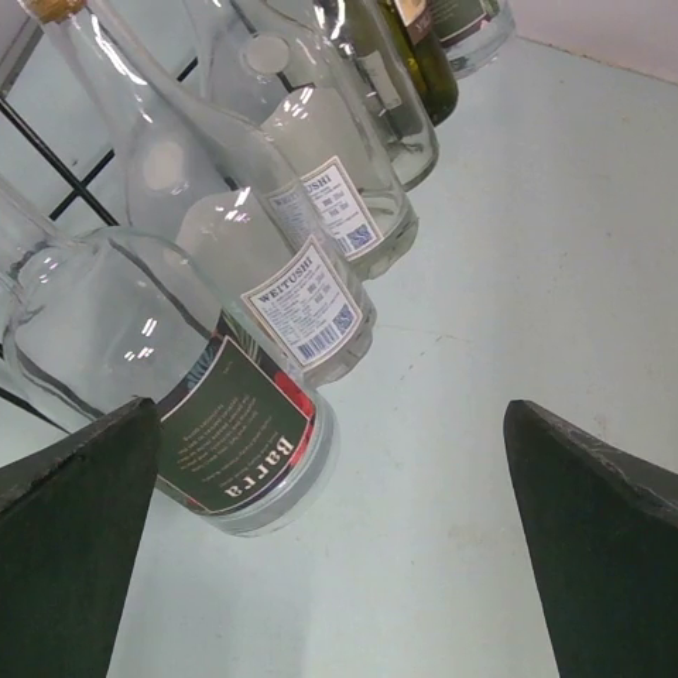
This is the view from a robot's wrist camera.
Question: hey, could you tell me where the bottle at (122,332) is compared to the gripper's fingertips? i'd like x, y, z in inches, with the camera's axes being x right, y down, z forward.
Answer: (-3.2, -0.8, 3.4)

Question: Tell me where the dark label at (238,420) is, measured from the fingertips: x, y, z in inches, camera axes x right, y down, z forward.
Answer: (-1.6, 0.7, 4.5)

